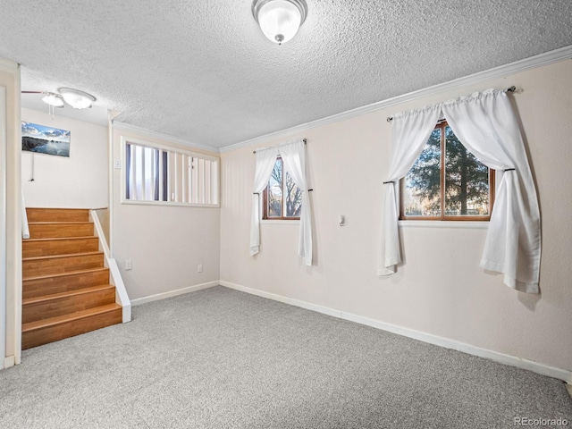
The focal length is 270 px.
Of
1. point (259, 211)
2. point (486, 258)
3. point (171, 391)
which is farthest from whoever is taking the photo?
point (259, 211)

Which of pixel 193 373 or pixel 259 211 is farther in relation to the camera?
pixel 259 211

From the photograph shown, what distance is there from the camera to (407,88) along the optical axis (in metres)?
2.57

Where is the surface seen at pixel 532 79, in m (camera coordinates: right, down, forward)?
(1.94, -1.06, 2.10)

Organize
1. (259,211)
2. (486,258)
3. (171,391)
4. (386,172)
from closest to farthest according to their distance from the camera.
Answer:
(171,391), (486,258), (386,172), (259,211)

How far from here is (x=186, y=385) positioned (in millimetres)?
1881

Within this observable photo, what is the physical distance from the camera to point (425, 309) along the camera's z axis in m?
2.58

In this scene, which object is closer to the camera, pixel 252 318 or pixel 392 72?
pixel 392 72

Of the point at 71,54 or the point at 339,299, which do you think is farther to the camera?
the point at 339,299

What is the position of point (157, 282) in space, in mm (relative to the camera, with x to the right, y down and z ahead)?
(-1872, 998, 3902)

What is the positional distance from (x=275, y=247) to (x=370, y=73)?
250 centimetres

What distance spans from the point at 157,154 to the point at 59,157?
4.01 ft

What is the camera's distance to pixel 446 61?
211 cm

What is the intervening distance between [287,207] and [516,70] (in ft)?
9.00

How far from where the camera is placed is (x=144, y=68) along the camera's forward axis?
7.32 ft

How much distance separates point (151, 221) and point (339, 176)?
2.72 m

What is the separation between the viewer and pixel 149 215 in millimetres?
3850

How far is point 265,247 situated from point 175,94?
2.31m

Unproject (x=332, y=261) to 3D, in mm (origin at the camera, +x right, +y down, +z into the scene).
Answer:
(573, 573, 3266)

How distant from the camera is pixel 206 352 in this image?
235 centimetres

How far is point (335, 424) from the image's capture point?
5.04ft

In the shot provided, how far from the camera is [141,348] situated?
2.42 m

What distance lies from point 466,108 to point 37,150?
493 centimetres
